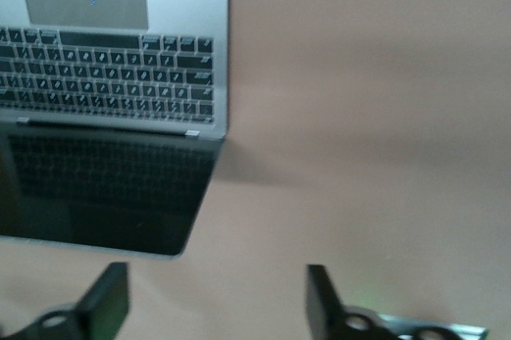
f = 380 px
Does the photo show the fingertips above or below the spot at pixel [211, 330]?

above

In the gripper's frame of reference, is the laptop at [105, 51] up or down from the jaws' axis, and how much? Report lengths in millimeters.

129 millimeters up

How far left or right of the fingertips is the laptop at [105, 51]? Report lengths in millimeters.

143 millimeters to the left

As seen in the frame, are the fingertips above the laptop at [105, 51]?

no

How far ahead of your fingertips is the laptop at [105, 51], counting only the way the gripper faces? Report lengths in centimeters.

27.9 centimeters

